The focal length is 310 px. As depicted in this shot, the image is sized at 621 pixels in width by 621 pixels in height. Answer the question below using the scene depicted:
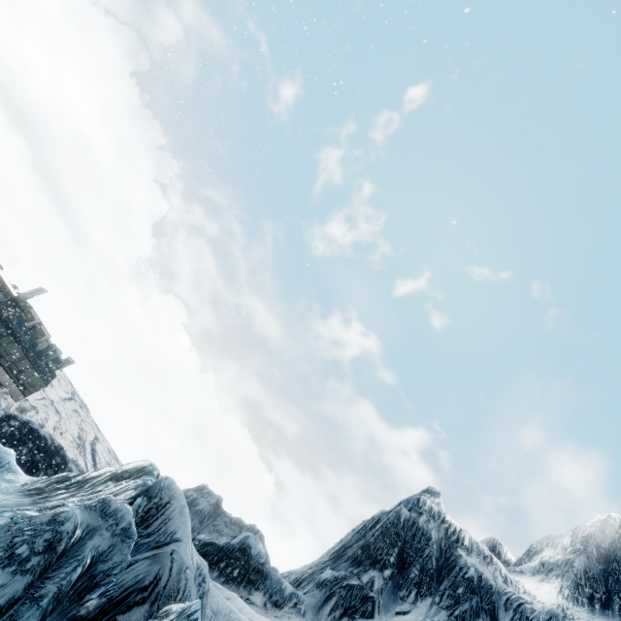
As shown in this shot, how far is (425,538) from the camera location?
1919 cm

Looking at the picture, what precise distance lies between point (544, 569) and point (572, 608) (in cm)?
423

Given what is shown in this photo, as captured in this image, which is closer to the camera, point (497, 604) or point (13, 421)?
point (497, 604)

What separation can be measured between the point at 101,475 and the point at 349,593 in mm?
15015

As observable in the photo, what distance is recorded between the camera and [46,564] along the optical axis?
3.81 metres

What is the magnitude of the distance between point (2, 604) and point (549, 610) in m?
21.9

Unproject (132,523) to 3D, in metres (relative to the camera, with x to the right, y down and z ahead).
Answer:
(-2.94, 3.52, 5.13)

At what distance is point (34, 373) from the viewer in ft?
94.2

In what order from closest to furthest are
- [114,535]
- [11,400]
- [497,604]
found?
[114,535] → [497,604] → [11,400]

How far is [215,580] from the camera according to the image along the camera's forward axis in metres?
13.6

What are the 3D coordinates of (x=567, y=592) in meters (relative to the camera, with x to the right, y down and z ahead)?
(15.80, 17.35, 19.11)

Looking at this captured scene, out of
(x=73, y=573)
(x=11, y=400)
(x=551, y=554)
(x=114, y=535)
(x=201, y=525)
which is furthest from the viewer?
(x=201, y=525)

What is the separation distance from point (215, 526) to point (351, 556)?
76.4ft

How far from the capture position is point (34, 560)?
3699 millimetres

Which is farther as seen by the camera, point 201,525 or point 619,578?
point 201,525

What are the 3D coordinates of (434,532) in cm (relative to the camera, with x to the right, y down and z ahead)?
(804, 1440, 2017)

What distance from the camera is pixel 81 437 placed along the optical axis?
146ft

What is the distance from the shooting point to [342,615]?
567 inches

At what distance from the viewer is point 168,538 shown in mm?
5527

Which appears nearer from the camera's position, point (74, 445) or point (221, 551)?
point (221, 551)

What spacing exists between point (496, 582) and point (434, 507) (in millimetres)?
4755

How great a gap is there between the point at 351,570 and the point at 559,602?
13.1m

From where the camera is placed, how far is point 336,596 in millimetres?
15078
